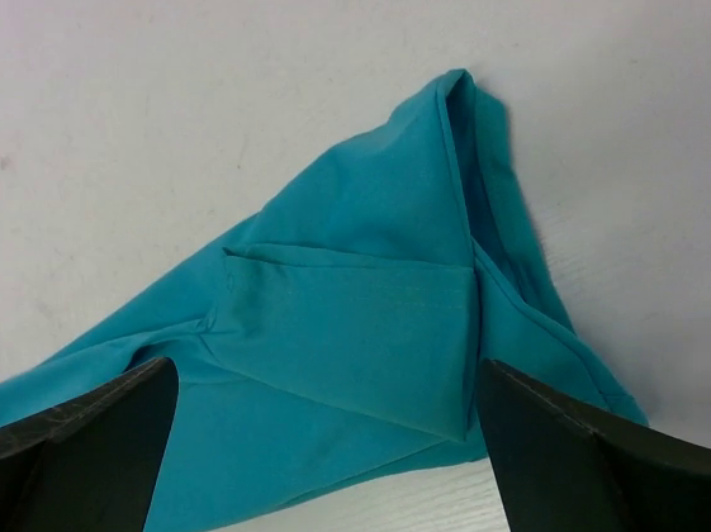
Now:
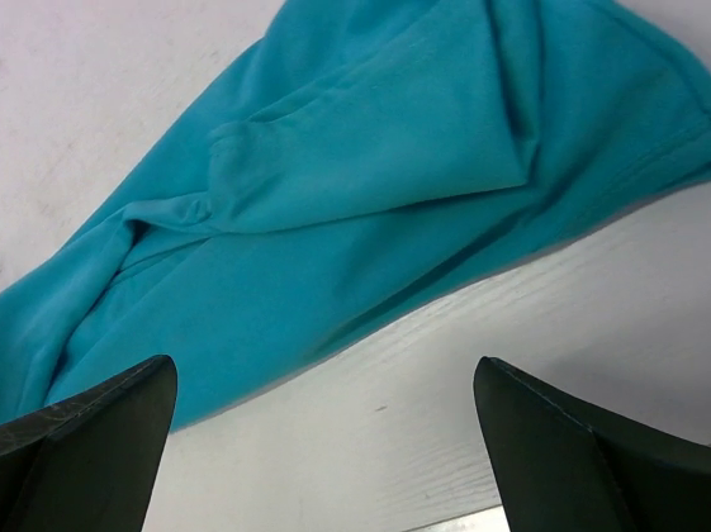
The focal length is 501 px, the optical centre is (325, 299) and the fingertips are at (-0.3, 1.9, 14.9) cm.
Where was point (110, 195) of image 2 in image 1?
[109, 316]
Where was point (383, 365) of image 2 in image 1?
[342, 521]
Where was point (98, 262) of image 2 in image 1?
[96, 377]
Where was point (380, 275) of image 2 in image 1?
[342, 458]
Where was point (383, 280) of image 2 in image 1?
[344, 463]
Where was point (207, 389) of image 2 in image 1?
[186, 513]
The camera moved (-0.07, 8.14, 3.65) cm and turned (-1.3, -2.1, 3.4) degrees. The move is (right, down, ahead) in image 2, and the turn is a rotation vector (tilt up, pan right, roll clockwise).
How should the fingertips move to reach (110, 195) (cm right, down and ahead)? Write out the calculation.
Same point in image 1: (109, 316)
Lens distortion: small
With the camera's turn undone = (109, 316) rotated by (1.3, 2.1, -3.4) degrees = (132, 317)
Shift in y = 317 - 195 = 122 px
Pixels from centre = 317 - 299 = 18 px
Depth = (focal length · move down - pixels from centre · move ahead) / shift = (501 · 8.14 - 18 · 3.65) / 122 = (4078.14 - 65.7) / 122 = 4012.44 / 122 = 32.9 cm
Right of the camera = (x - centre x) · depth / focal length = (110 - 325) · 32.9 / 501 = -14.1 cm
Down from the camera = (y - centre y) · depth / focal length = (195 - 299) · 32.9 / 501 = -6.8 cm
From the fingertips = (right, down, depth) - fingertips = (-14.1, -6.8, 32.9) - (-0.3, 1.9, 14.9) = (-13.8, -8.7, 18.0) cm
Between the fingers? no
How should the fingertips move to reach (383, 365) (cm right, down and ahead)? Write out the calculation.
Same point in image 1: (342, 521)
Lens distortion: small
With the camera's turn undone = (342, 521) rotated by (1.3, 2.1, -3.4) degrees = (373, 506)
Shift in y = 506 - 365 = 141 px
Pixels from centre = 506 - 299 = 207 px
Depth = (focal length · move down - pixels from centre · move ahead) / shift = (501 · 8.14 - 207 · 3.65) / 141 = (4078.14 - 755.55) / 141 = 3322.59 / 141 = 23.6 cm
Right of the camera = (x - centre x) · depth / focal length = (383 - 325) · 23.6 / 501 = 2.7 cm
Down from the camera = (y - centre y) · depth / focal length = (365 - 299) · 23.6 / 501 = 3.1 cm
From the fingertips = (right, down, depth) - fingertips = (2.7, 3.1, 23.6) - (-0.3, 1.9, 14.9) = (3.0, 1.2, 8.7) cm
Between the fingers? no
